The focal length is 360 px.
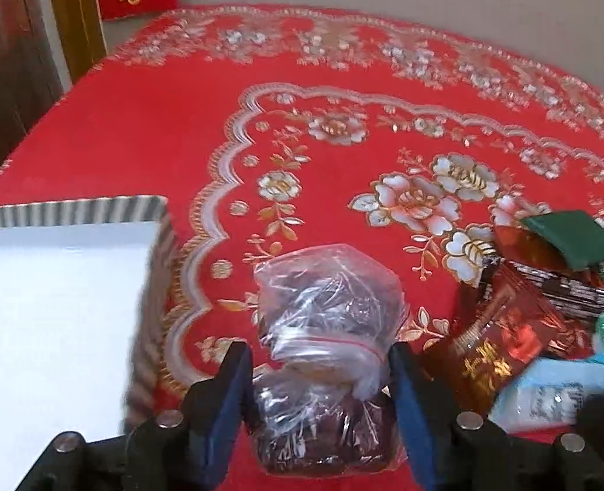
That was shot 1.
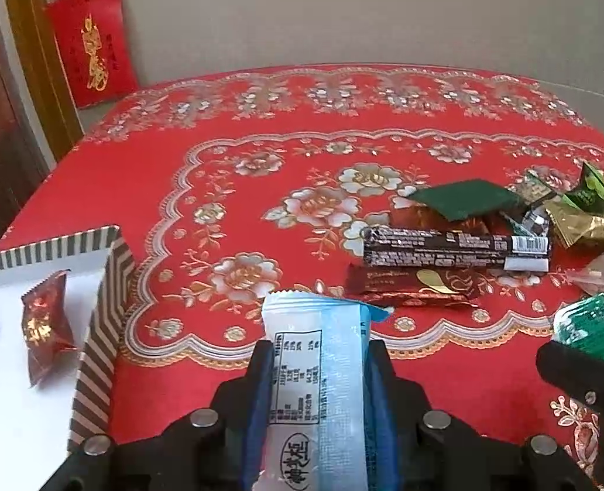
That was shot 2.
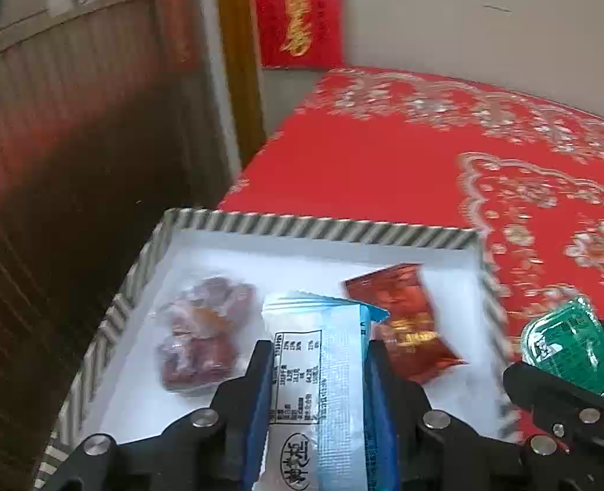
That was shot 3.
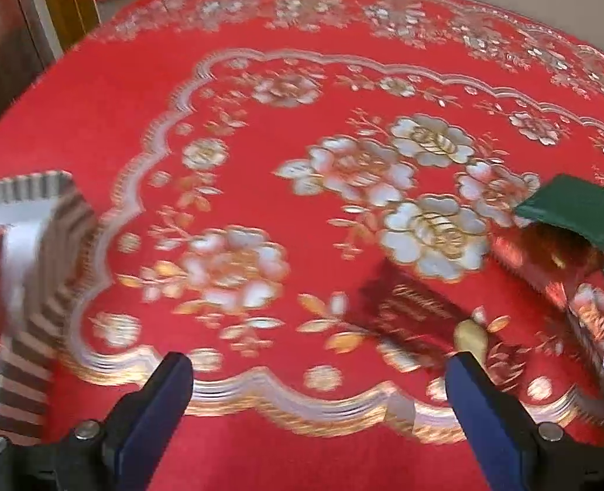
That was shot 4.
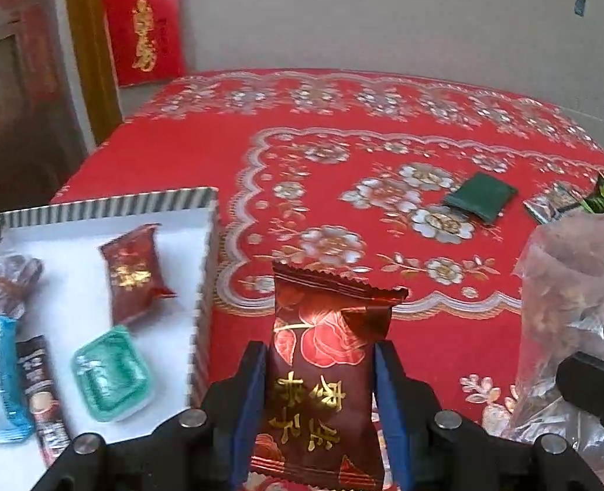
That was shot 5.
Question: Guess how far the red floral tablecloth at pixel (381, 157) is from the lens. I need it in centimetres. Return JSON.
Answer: {"result_cm": 38.1}

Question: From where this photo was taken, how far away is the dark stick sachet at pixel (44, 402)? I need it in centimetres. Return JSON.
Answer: {"result_cm": 15.7}

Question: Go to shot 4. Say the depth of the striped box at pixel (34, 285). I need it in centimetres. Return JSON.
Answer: {"result_cm": 12.5}

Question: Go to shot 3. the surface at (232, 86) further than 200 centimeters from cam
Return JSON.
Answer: {"result": false}

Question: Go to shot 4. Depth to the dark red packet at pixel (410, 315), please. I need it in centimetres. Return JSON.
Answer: {"result_cm": 15.3}

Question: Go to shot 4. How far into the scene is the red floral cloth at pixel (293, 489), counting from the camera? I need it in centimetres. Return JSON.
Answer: {"result_cm": 11.3}

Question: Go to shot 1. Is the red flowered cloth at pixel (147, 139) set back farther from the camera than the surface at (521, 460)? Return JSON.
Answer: {"result": true}

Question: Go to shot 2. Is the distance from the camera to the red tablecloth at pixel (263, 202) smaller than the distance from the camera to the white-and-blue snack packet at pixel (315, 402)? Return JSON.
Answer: {"result": false}

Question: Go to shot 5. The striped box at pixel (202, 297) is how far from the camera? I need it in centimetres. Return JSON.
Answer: {"result_cm": 19.4}

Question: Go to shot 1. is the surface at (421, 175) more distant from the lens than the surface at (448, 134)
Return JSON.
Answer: {"result": false}

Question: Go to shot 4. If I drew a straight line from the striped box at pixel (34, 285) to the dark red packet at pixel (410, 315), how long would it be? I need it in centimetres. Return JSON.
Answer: {"result_cm": 16.9}

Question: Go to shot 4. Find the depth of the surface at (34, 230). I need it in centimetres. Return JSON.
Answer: {"result_cm": 17.3}

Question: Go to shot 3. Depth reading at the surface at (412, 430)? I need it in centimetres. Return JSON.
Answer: {"result_cm": 7.3}

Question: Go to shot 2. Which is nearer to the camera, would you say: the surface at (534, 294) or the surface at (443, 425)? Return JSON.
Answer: {"result": "surface at (443, 425)"}

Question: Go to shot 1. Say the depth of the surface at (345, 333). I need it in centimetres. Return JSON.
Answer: {"result_cm": 9.9}

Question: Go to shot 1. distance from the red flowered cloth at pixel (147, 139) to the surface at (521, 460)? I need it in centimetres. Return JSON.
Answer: {"result_cm": 29.5}

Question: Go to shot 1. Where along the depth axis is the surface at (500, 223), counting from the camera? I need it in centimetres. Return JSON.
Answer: {"result_cm": 22.9}

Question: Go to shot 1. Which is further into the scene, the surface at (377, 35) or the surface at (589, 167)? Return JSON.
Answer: {"result": "surface at (377, 35)"}

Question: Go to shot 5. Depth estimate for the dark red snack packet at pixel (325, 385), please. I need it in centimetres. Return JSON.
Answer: {"result_cm": 10.6}

